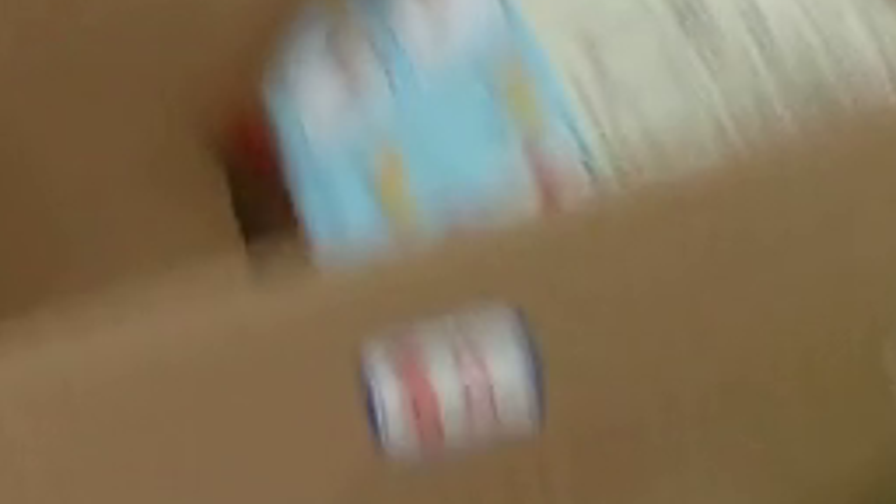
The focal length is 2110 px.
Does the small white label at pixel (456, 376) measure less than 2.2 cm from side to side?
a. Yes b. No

b. No

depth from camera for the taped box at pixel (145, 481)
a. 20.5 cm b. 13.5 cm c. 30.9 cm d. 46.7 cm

d. 46.7 cm

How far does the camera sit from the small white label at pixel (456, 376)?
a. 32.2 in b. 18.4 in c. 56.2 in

b. 18.4 in

